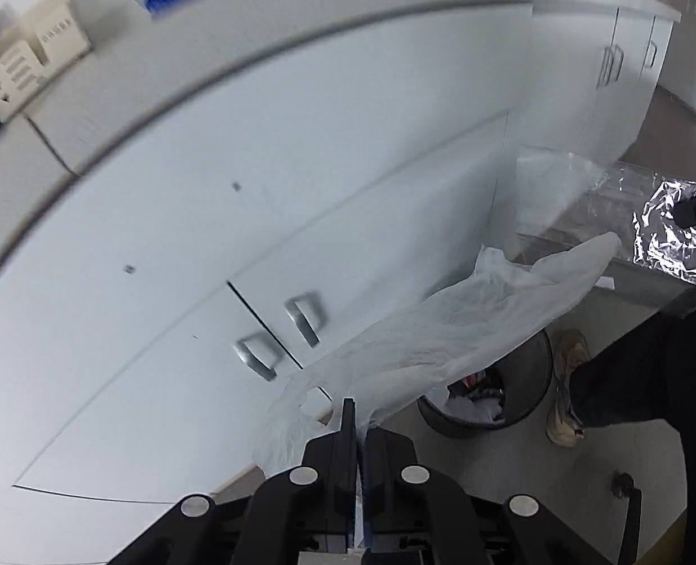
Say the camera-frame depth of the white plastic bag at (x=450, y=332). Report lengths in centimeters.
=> Approximately 19 cm.
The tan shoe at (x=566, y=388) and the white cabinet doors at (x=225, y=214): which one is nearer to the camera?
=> The white cabinet doors.
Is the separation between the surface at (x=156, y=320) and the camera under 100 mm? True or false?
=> False.
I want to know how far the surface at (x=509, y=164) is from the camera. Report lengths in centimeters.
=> Approximately 47 cm.
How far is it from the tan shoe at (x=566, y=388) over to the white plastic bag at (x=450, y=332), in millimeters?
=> Approximately 647 mm.
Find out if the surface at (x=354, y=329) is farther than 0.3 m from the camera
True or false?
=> True.
